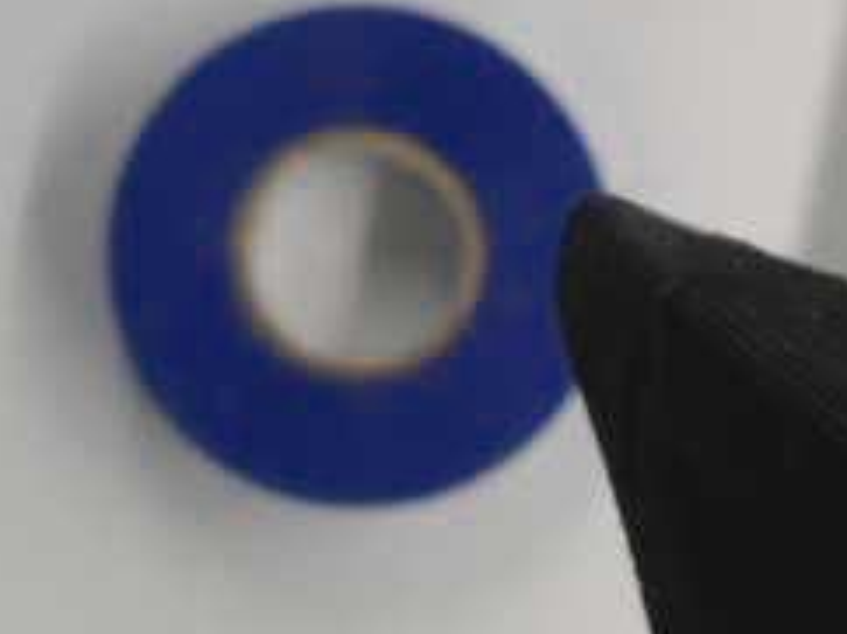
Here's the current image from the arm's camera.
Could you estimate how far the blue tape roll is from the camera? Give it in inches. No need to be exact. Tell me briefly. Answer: The z-distance from the camera to the blue tape roll is 13 inches.
